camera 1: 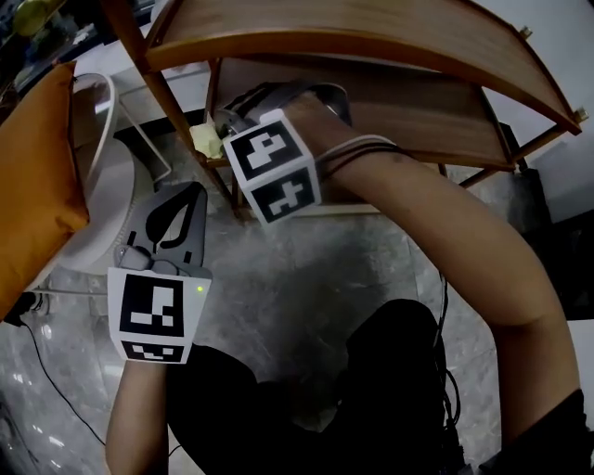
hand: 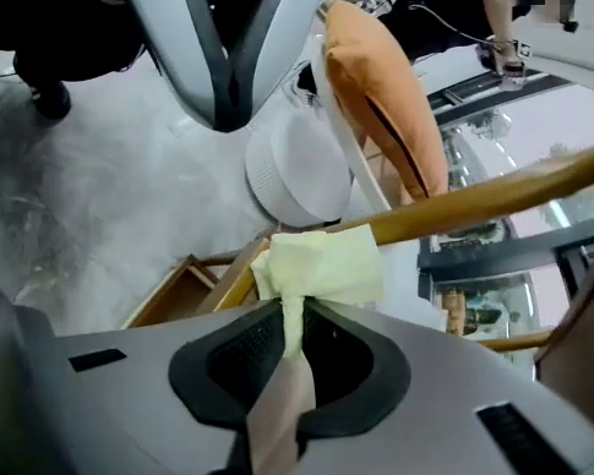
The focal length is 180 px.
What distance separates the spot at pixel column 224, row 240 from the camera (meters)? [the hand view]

Around 0.550 m.

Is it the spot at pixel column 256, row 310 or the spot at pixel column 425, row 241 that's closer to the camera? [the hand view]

The spot at pixel column 256, row 310.

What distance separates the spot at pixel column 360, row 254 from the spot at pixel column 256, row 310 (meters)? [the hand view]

Around 0.067 m.

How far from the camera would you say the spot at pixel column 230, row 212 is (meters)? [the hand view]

Around 0.572 m.

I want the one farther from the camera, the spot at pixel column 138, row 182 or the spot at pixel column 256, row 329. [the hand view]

The spot at pixel column 138, row 182.

